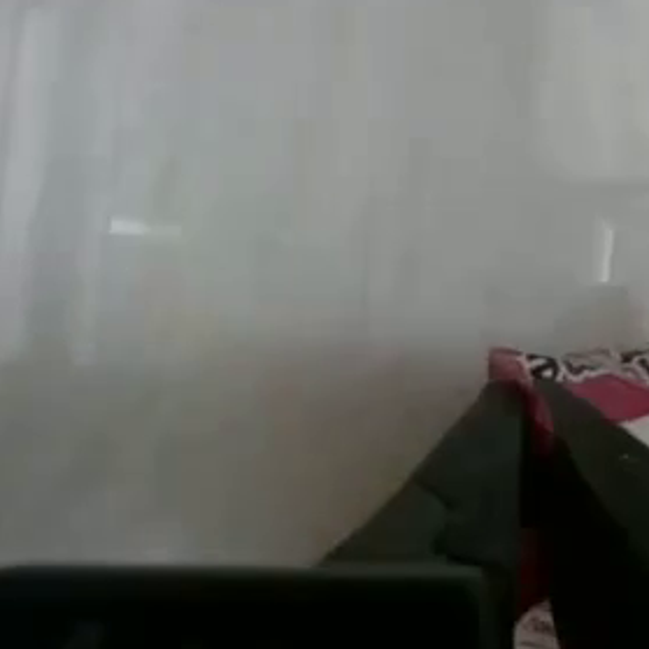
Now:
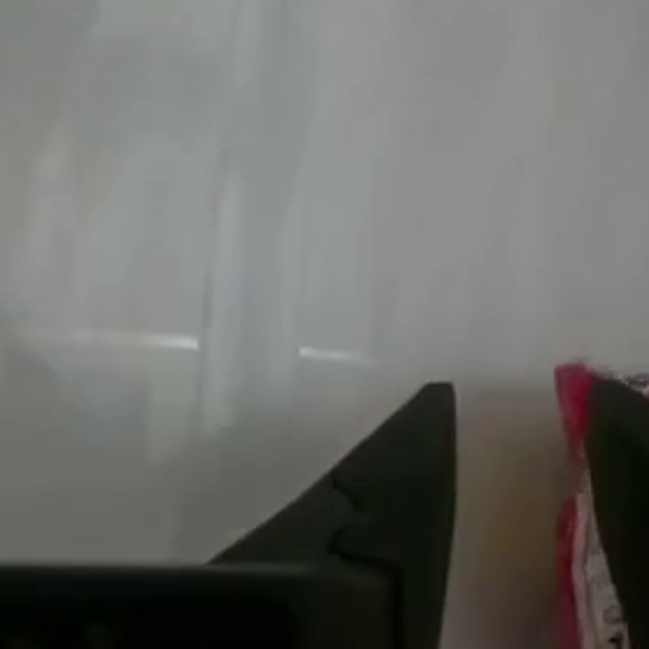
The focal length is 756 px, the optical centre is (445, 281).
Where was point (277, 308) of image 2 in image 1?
[28, 132]
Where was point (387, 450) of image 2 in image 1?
on the gripper
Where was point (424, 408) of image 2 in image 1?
on the gripper
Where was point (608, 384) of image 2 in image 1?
on the gripper
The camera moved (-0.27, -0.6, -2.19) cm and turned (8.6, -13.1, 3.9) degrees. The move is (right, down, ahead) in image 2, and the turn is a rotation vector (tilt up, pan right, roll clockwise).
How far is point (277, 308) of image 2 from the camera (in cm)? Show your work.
In image 1: (28, 132)
Lens distortion: small
With the camera's turn undone = (28, 132) rotated by (-8.6, 13.1, -3.9) degrees = (231, 276)
Shift in x = 231 - 277 = -46 px
Pixels from centre = 231 - 445 = -214 px
Depth = (focal length * move right - pixels from centre * move ahead) / shift = (756 * (-0.27) - (-214) * (-2.19)) / (-46) = (-204.12 - 468.66) / (-46) = -672.78 / (-46) = 14.6 cm
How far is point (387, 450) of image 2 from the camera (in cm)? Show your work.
In image 1: it moves with the camera, so can't triangulate
Estimated depth ~ 8.1 cm
